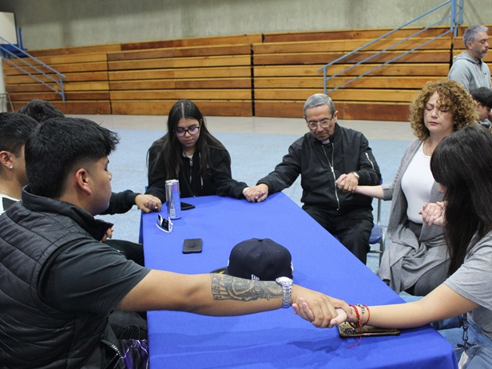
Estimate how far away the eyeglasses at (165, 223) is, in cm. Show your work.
Edge pixels: (156, 220), (172, 227)
True span ≈ 8.6 cm
Span in pixels = √((172 - 156)² + (227 - 220)²) = 17 px
Focal length ≈ 490 px
Distance from the camera = focal length × true span / span in pixels = 490 × 8.6 / 17 = 247.9 cm
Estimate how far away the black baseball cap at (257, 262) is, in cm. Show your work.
Edge pixels: (212, 272), (293, 272)
True span ≈ 27.0 cm
Span in pixels = 293 - 212 = 81 px
Distance from the camera = focal length × true span / span in pixels = 490 × 27.0 / 81 = 163.3 cm
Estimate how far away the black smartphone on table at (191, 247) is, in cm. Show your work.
Edge pixels: (182, 246), (202, 246)
True span ≈ 8.5 cm
Span in pixels = 202 - 182 = 20 px
Distance from the camera = focal length × true span / span in pixels = 490 × 8.5 / 20 = 208.2 cm
